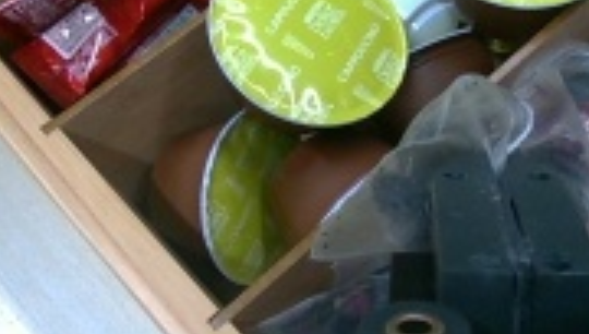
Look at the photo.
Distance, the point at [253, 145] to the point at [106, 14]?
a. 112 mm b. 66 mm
b

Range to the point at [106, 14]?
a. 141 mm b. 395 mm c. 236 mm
c

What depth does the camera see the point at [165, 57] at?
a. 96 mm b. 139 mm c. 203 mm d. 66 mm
c

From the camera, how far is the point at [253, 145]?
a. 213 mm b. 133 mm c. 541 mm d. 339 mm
a

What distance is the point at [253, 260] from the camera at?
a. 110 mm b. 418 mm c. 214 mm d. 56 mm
c

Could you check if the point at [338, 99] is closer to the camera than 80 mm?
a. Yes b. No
b

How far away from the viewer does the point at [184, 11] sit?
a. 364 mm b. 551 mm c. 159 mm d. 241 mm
d

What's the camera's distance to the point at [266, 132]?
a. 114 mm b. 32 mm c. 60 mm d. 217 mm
d

